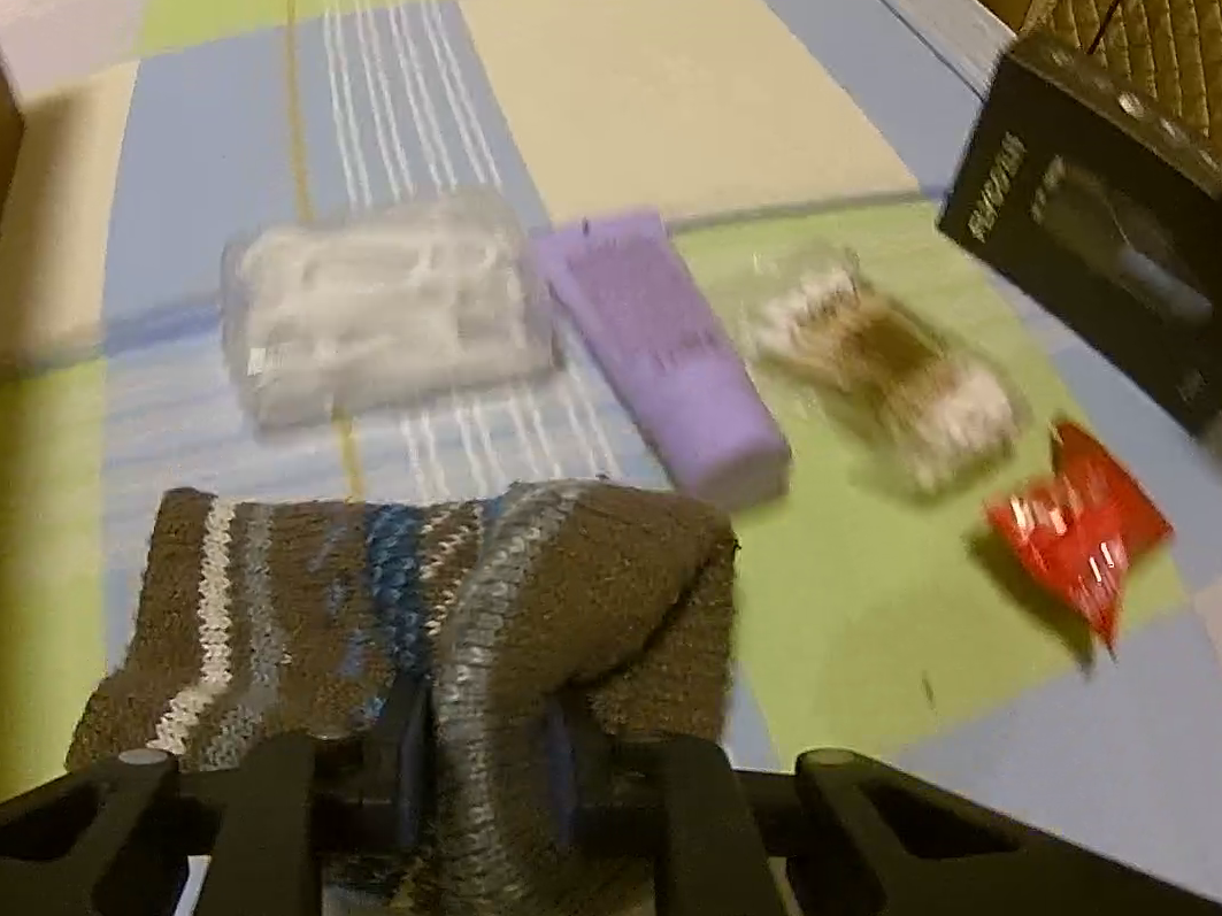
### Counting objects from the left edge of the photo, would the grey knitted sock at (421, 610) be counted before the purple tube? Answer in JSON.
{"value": "yes"}

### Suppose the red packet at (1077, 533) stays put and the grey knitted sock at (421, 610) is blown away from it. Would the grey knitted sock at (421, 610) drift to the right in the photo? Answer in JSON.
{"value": "no"}

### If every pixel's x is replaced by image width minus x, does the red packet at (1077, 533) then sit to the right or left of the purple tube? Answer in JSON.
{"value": "left"}

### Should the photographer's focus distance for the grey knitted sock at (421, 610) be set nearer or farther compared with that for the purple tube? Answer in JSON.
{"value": "nearer"}

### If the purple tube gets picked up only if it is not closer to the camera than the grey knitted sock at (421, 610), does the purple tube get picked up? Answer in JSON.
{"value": "yes"}

